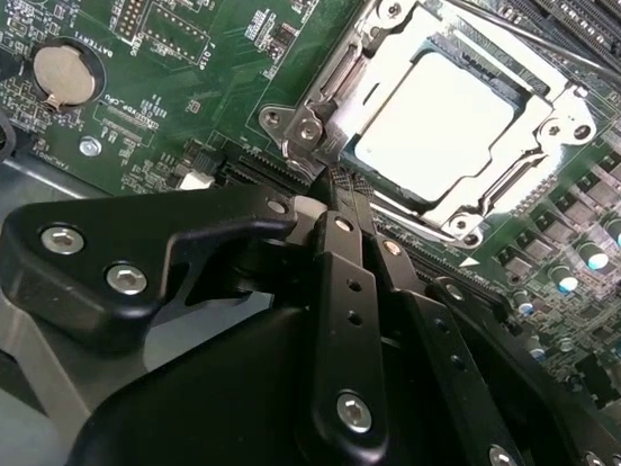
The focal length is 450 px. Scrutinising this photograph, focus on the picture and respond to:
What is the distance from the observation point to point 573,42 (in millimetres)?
138

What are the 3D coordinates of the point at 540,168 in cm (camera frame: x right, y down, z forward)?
(8.5, -2.4, 16.3)

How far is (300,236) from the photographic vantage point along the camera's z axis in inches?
4.48

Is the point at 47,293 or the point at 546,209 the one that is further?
the point at 546,209

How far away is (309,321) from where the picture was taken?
0.083 metres

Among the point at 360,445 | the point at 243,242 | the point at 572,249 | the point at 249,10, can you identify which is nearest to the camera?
the point at 360,445

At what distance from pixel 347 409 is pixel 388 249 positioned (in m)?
0.065

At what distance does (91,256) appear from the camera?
2.79 inches

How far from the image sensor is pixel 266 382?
7.0 centimetres

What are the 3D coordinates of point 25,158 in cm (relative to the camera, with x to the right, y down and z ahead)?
(-10.8, -2.8, 16.6)

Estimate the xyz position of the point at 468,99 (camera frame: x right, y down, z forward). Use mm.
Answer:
(51, -43, 142)

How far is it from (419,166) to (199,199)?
0.286 ft

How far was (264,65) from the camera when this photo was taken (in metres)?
0.146

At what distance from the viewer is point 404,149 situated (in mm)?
153

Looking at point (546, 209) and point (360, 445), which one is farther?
point (546, 209)

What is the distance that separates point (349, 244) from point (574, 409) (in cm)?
5.8

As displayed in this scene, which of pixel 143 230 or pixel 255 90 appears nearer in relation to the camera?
pixel 143 230

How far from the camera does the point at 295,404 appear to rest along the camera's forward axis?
68 millimetres

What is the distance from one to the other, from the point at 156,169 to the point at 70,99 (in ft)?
0.122

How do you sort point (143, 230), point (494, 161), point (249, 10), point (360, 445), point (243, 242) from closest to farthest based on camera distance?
point (360, 445), point (143, 230), point (243, 242), point (249, 10), point (494, 161)

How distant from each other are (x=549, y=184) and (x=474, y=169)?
1.32 inches

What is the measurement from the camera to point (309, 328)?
0.081 m
